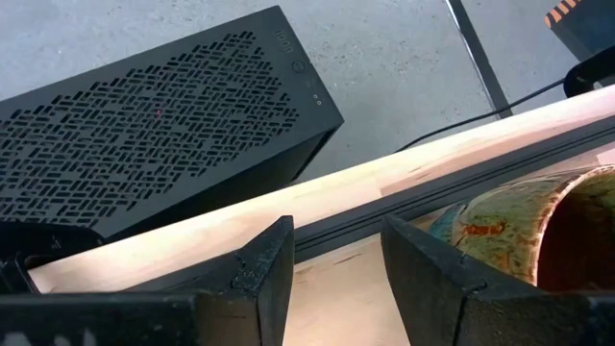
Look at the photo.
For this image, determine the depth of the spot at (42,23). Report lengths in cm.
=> I'd say 108 cm.
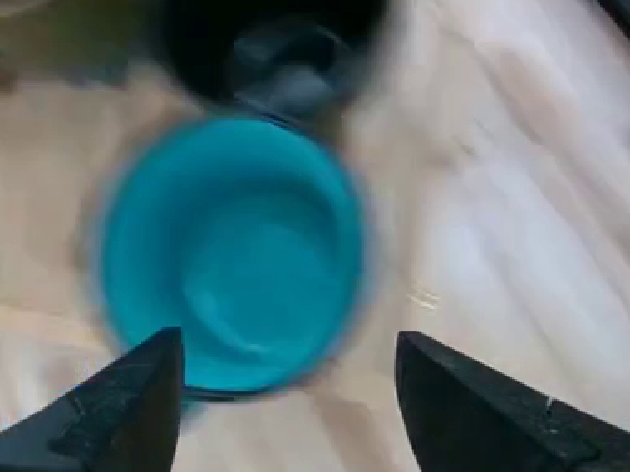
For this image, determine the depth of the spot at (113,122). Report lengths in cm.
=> I'd say 33 cm.
